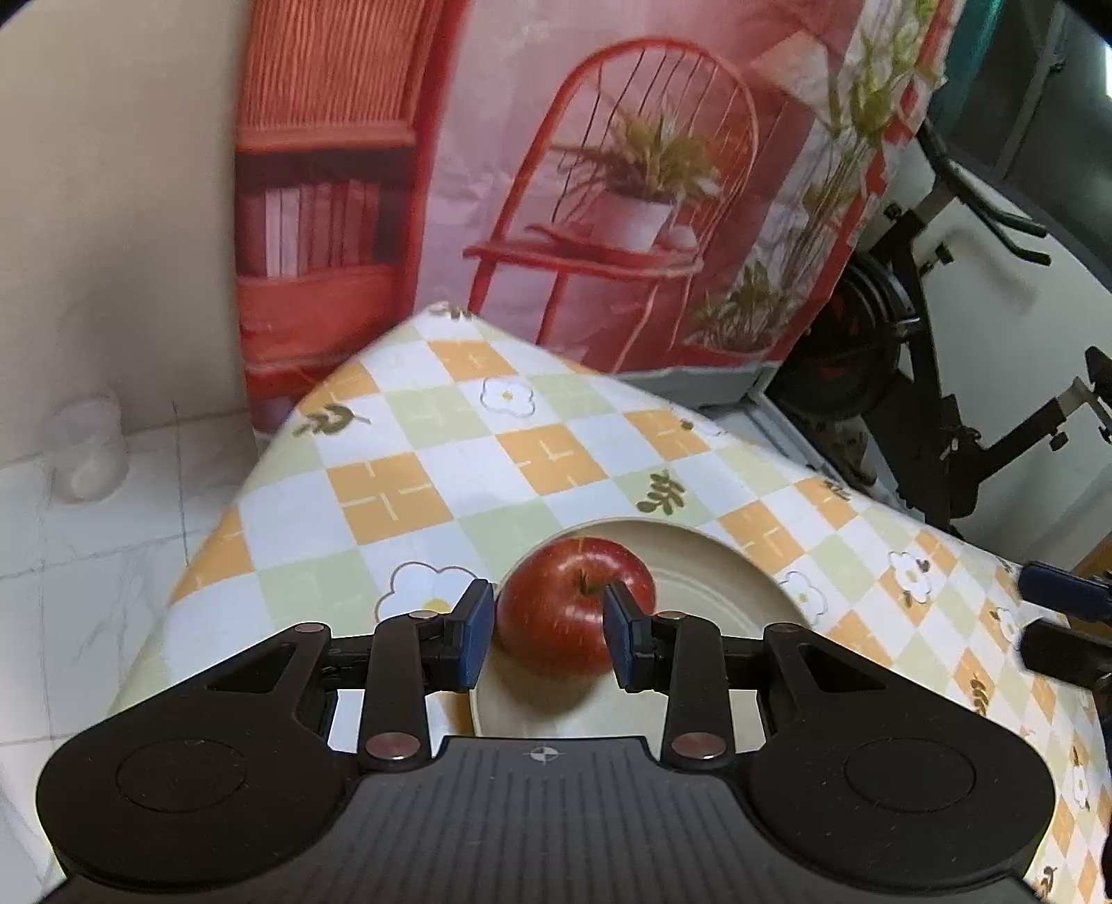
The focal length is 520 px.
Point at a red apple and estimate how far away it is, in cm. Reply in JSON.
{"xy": [550, 603], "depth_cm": 19.7}
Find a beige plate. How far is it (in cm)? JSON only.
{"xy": [700, 576], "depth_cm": 28.3}
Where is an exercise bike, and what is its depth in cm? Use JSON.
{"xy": [843, 371], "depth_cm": 120.6}
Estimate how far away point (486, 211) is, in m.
0.58
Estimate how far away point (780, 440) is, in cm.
133.7
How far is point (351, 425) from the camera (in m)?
0.30
